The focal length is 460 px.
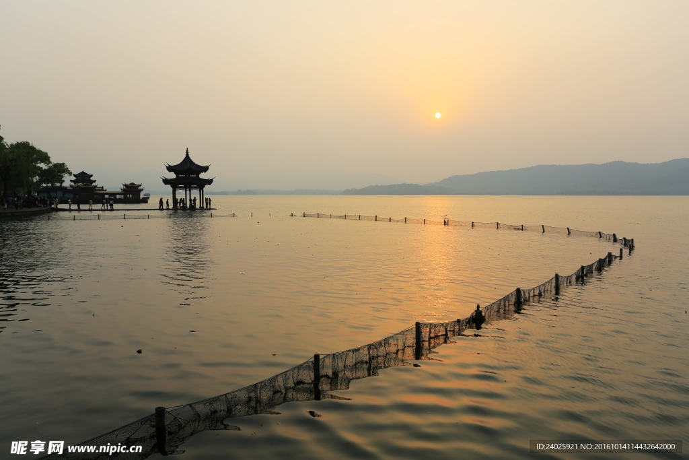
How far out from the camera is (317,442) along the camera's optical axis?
8.98 m

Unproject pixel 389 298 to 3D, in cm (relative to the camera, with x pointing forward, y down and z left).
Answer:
(2155, 322, -212)

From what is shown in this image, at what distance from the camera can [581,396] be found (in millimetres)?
11211

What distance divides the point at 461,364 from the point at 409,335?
190 cm

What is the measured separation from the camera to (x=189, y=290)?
73.6 feet

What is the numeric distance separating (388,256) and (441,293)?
45.0 feet

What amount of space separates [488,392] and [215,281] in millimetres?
17265

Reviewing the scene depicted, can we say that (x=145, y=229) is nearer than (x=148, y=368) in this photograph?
No

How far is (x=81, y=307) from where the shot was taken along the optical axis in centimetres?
1866

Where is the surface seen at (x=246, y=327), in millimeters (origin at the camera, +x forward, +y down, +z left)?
(16312, 3497, 3509)

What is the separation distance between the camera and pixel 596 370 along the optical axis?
1288cm

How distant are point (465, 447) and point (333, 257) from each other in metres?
27.0

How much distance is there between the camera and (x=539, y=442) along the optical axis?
9.13 meters

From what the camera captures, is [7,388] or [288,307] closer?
[7,388]

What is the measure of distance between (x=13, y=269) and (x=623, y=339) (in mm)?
31612

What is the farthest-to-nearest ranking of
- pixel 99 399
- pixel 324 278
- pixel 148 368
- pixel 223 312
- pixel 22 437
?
pixel 324 278 → pixel 223 312 → pixel 148 368 → pixel 99 399 → pixel 22 437

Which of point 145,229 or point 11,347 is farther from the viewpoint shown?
point 145,229

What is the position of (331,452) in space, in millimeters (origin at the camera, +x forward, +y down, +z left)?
(8680, 4235, 250)

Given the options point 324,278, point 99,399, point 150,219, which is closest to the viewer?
point 99,399

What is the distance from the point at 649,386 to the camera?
12.0 m

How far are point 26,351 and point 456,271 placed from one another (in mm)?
23819

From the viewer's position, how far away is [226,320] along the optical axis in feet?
56.5

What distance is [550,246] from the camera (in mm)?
44875
